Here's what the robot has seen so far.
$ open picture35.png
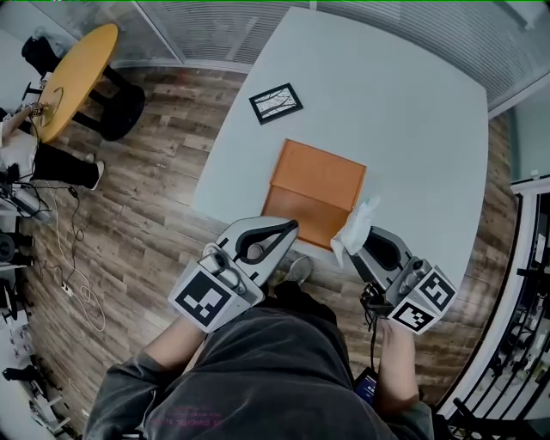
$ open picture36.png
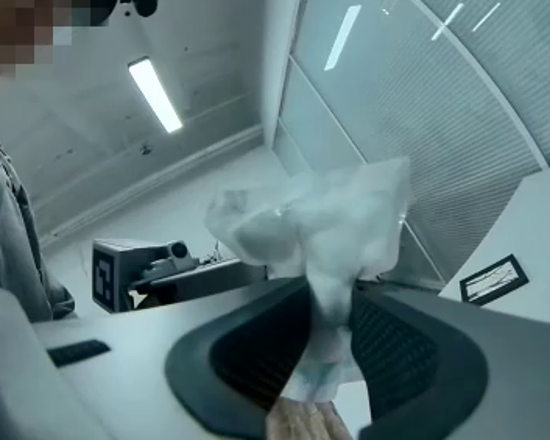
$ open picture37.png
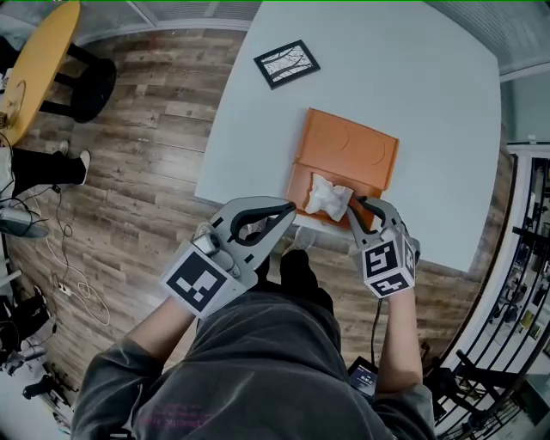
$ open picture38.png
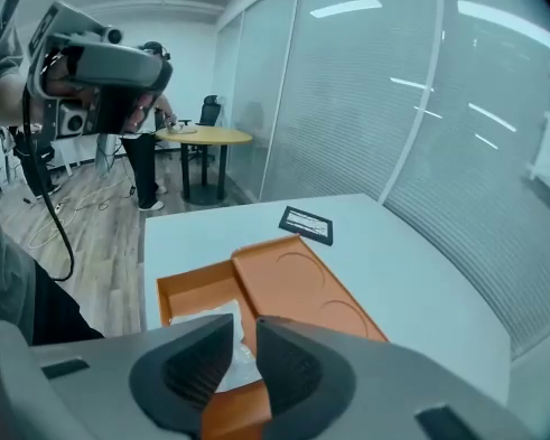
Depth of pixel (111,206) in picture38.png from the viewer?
1.40 m.
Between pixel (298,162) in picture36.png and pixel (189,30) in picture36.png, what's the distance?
2.14 m.
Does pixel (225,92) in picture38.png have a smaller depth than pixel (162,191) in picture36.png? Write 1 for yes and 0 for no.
1
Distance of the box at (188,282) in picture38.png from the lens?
0.24 m.
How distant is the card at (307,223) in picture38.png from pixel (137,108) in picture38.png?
0.46 m.
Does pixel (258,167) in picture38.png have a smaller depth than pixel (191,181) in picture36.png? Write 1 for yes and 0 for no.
1
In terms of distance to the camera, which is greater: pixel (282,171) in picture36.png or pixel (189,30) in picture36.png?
Pixel (282,171) in picture36.png.
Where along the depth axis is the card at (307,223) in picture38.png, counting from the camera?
0.50 m.
